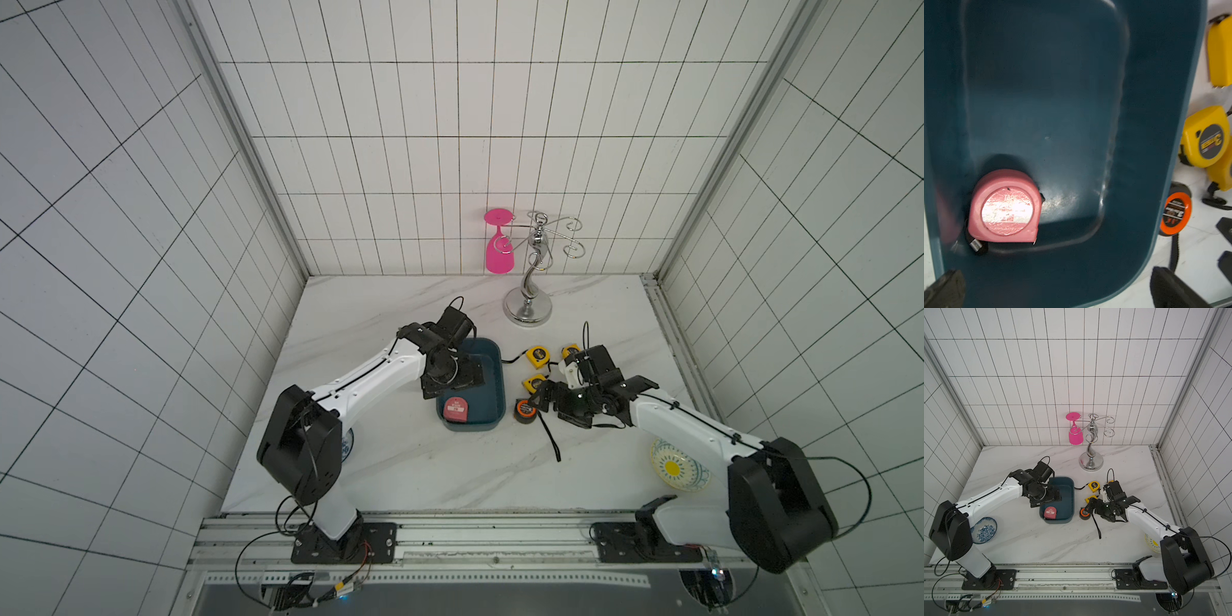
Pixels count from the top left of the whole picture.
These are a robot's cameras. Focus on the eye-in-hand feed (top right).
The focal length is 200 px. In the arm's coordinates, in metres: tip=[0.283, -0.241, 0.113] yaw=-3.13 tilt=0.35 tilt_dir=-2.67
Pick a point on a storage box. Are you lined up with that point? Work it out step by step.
Storage box: pixel (1167, 107)
Going straight down, the gripper lands at: (1020, 199)
Error right in the image ≈ 0.105 m
Error up in the image ≈ 0.068 m
Image right, in the arm's axes = (cos(yaw), sin(yaw)) = (cos(-3.13), sin(-3.13)) = (-1.000, -0.012)
Image up, in the arm's axes = (-sin(yaw), cos(yaw)) = (0.012, -1.000)
Move = error right × image right + error up × image up = 0.105 × (-1.000, -0.012) + 0.068 × (0.012, -1.000) = (-0.104, -0.069) m
Goal = tip + move = (0.283, -0.241) + (-0.104, -0.069) = (0.179, -0.310) m
Length of the move = √((-0.104)² + (-0.069)²) = 0.125 m
Lined up (within 0.02 m)? 0.125 ≥ 0.02, so no
